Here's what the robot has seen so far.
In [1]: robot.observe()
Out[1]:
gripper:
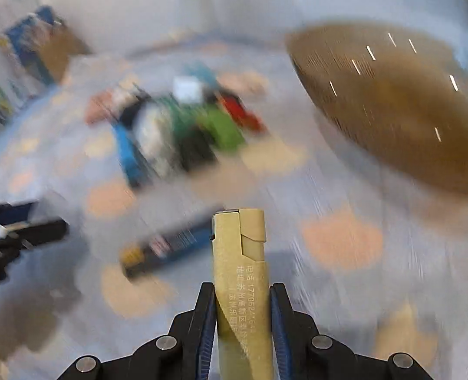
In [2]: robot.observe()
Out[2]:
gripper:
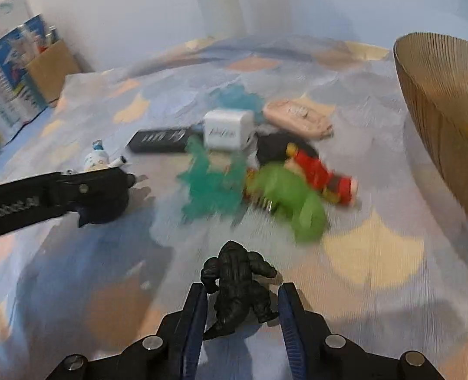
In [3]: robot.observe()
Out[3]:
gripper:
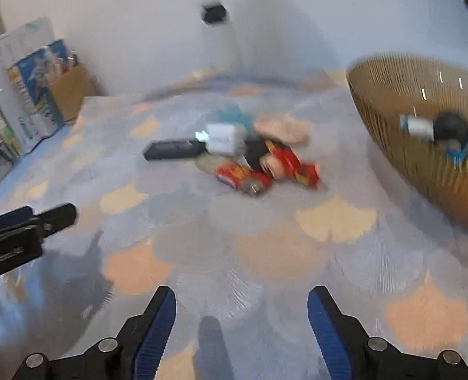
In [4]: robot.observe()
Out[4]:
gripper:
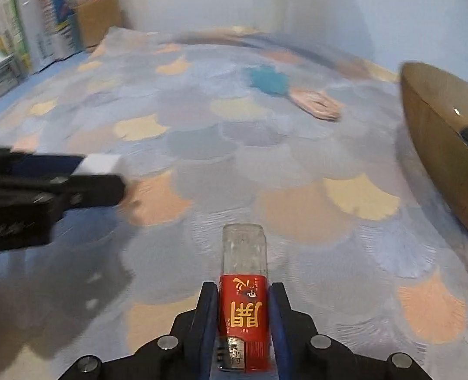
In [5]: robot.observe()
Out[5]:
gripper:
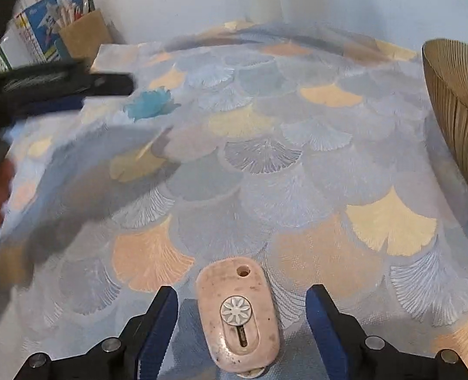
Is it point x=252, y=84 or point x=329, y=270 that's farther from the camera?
point x=252, y=84
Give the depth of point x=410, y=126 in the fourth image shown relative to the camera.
0.161 metres
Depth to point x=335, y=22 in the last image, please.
0.317 metres
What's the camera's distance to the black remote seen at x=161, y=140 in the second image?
0.217 metres
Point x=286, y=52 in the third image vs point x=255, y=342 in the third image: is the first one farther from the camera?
yes
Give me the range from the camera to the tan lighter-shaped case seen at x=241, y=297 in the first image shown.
0.109 metres
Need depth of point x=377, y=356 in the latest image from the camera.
0.059 metres
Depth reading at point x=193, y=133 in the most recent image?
0.218 metres
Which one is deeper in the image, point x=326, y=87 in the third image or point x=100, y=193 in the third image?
point x=326, y=87 in the third image
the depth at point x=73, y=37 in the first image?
0.474 metres
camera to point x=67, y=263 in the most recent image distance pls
0.152 metres
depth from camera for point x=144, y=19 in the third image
0.421 metres
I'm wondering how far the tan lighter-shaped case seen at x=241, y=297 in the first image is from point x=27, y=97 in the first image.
0.702 metres
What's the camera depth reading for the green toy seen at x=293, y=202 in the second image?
0.130 metres
